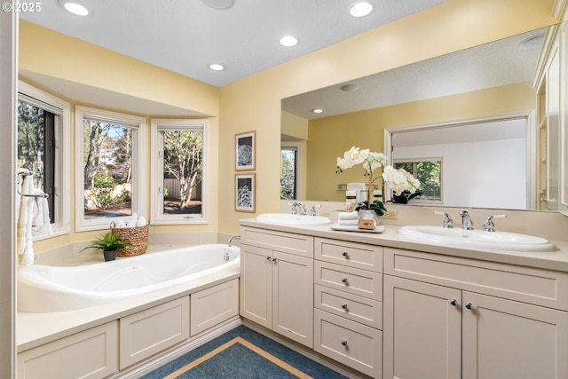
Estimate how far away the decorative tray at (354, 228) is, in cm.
175.9
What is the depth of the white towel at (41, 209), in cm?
191.9
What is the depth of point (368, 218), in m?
1.730
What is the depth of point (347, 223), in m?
1.791
